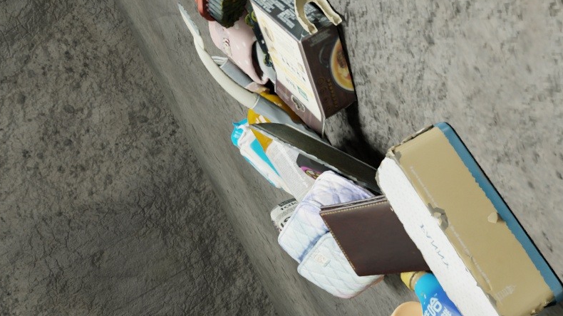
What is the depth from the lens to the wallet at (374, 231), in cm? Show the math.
Opposite edges: (321, 208), (429, 270)
Real size across the view ≈ 12.4 cm
Apparent size = √((429 − 321)² + (270 − 208)²) = 125 px
Focal length ≈ 650 px
Distance = focal length × real size / apparent size = 650 × 12.4 / 125 = 64.5 cm
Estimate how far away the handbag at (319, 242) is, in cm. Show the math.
Opposite edges: (288, 218), (383, 278)
Real size across the view ≈ 13.7 cm
Apparent size = √((383 − 288)² + (278 − 218)²) = 112 px
Distance = focal length × real size / apparent size = 650 × 13.7 / 112 = 79.5 cm
